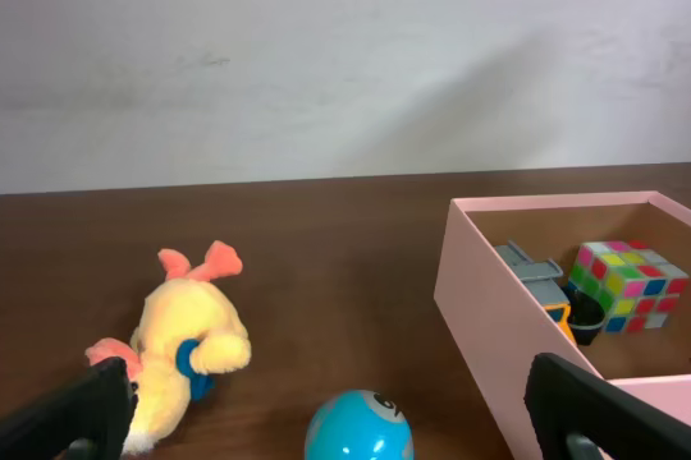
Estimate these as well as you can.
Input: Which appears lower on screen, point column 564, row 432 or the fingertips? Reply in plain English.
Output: Point column 564, row 432 is lower in the image.
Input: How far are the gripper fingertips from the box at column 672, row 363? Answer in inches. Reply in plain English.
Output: Straight-line range from the fingertips to the box at column 672, row 363: 14.1 in.
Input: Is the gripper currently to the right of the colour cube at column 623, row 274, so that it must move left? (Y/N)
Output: N.
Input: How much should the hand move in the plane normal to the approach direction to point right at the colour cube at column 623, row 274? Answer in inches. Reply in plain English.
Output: To line the gripper up with the colour cube at column 623, row 274 in its own frame, it should move 9.1 in right and 4.1 in down.
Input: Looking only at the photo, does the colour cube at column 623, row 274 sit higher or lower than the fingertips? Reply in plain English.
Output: The colour cube at column 623, row 274 is higher in the photo.
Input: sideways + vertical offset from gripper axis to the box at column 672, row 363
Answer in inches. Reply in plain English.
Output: The in-plane displacement from the gripper axis to the box at column 672, row 363 amounts to 10.5 in right and 6.5 in down.
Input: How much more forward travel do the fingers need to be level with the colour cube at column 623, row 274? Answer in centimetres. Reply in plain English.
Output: The forward offset of the colour cube at column 623, row 274 from the gripper's fingertips along the gripper's axis is 21.0 cm.
